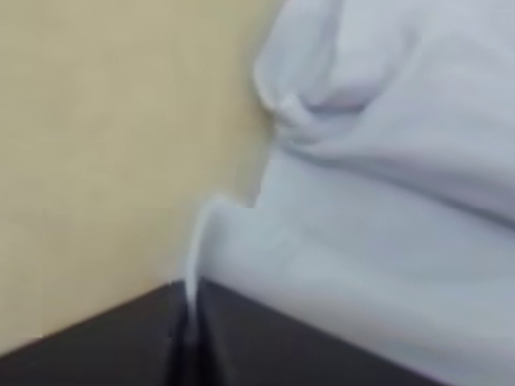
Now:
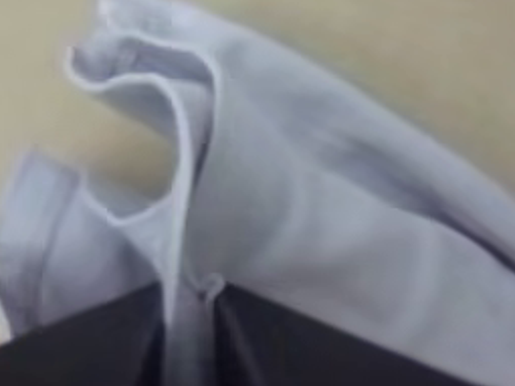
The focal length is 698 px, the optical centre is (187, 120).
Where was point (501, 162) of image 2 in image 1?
out of view
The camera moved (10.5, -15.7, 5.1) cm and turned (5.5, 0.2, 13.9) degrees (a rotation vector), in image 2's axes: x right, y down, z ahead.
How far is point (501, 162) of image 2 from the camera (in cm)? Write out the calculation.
Same point in image 1: out of view, so can't triangulate
Estimated depth ≈ 24.5 cm
